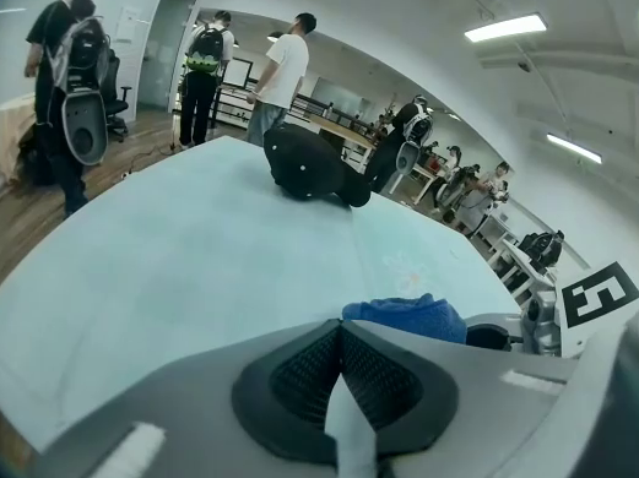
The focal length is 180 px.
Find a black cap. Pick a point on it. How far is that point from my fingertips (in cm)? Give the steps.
Where the fingertips would meet: pixel (351, 314), depth ≈ 11.0 cm
Black cap: pixel (307, 167), depth ≈ 33.0 cm
Ahead = object depth - fingertip depth = 33.0 - 11.0 = 22.0 cm
Right of the fingertips ≈ -6.7 cm
Down from the fingertips ≈ -16.9 cm
Total distance = √(ahead² + right² + down²) = √(22.0² + (-6.7)² + (-16.9)²) = 28.5 cm
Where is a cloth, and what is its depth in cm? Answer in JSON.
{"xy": [427, 318], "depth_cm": 13.6}
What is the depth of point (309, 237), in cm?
32.3
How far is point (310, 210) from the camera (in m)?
0.392
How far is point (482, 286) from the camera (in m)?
0.501
